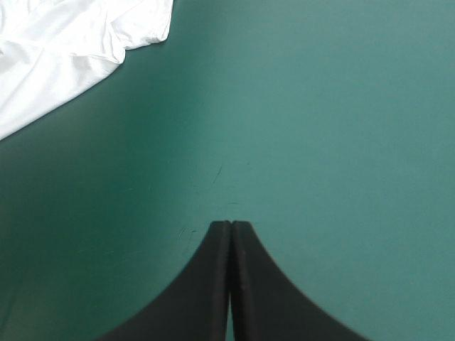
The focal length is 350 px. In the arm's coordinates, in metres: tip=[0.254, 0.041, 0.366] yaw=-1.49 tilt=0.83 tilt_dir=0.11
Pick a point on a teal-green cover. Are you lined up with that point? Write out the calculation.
Teal-green cover: pixel (334, 106)
Where the gripper would land, going straight down: (233, 304)
Gap right in the picture ≈ 0.136 m
Gap up in the picture ≈ 0.251 m
Picture right, in the arm's axes = (cos(yaw), sin(yaw)) = (cos(-1.49), sin(-1.49)) = (0.081, -0.997)
Picture up, in the arm's axes = (-sin(yaw), cos(yaw)) = (0.997, 0.081)
Move = gap right × picture right + gap up × picture up = 0.136 × (0.081, -0.997) + 0.251 × (0.997, 0.081) = (0.261, -0.115) m
Goal = tip + move = (0.254, 0.041) + (0.261, -0.115) = (0.515, -0.074) m
Length of the move = √(0.261² + (-0.115)²) = 0.285 m
Lined up (within 0.02 m)? 0.285 ≥ 0.02, so no
